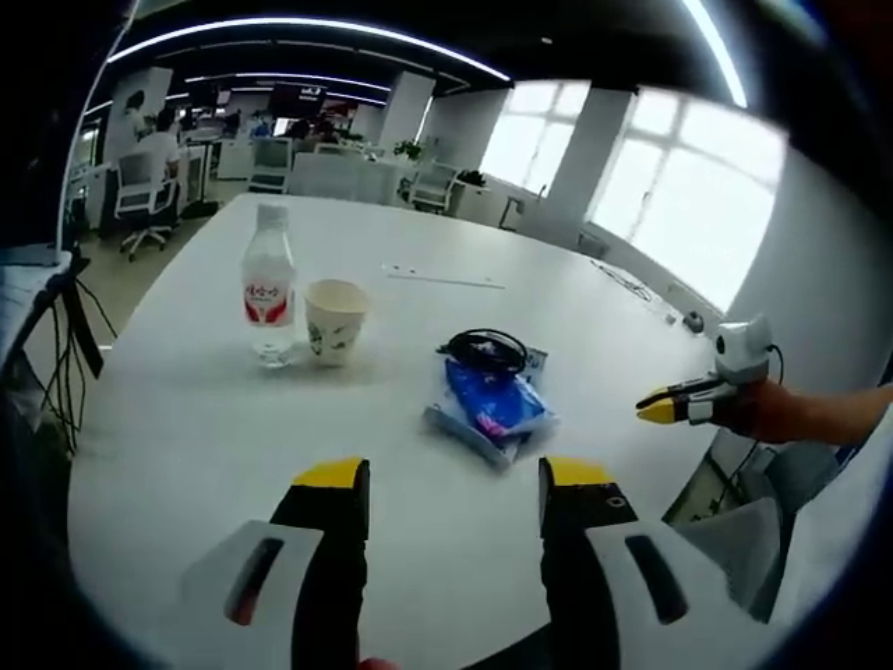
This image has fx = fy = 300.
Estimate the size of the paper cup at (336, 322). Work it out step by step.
Actual size ~ 9.5 cm
Edges: (336, 279), (336, 365)
Apparent size = 365 - 279 = 86 px
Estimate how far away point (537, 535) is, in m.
0.219
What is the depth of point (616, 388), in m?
0.477
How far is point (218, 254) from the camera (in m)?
0.415
